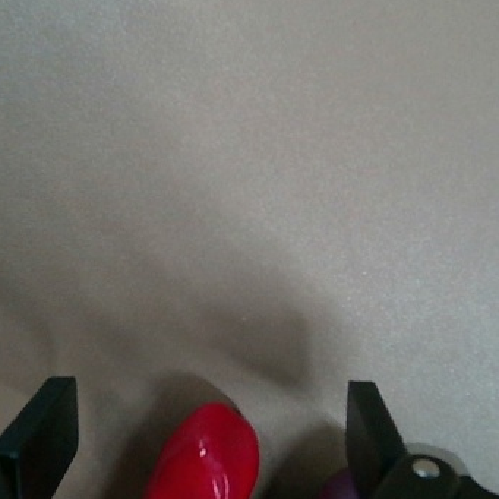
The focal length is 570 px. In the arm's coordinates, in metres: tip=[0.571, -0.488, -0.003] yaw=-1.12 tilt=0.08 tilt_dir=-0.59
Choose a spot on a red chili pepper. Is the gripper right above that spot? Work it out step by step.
Red chili pepper: at (201, 479)
Where the gripper would land: (211, 422)
Gap right in the image ≈ -0.003 m
Gap up in the image ≈ 0.000 m
Image right, in the arm's axes = (cos(yaw), sin(yaw)) = (cos(-1.12), sin(-1.12)) = (0.436, -0.900)
Image up, in the arm's axes = (-sin(yaw), cos(yaw)) = (0.900, 0.436)
Move = gap right · image right + gap up · image up = -0.003 · (0.436, -0.900) + 0.000 · (0.900, 0.436) = (-0.001, 0.003) m
Goal = tip + move = (0.571, -0.488) + (-0.001, 0.003) = (0.570, -0.485) m
Length of the move = √((-0.001)² + 0.003²) = 0.003 m
Lined up (within 0.02 m)? 0.003 < 0.02, so yes
